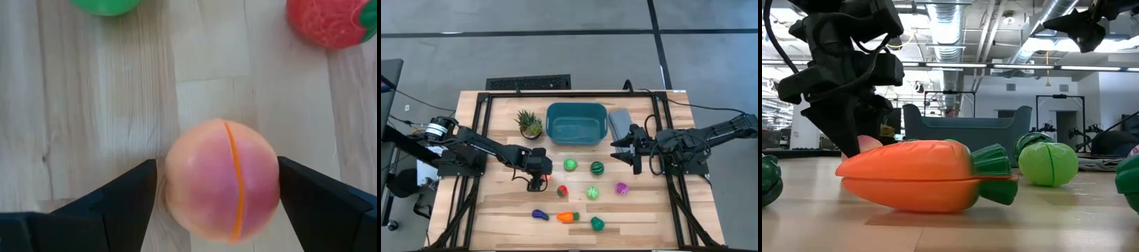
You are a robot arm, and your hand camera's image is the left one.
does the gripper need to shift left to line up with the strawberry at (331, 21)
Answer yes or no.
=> no
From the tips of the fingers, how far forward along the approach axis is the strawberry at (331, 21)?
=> 2 centimeters
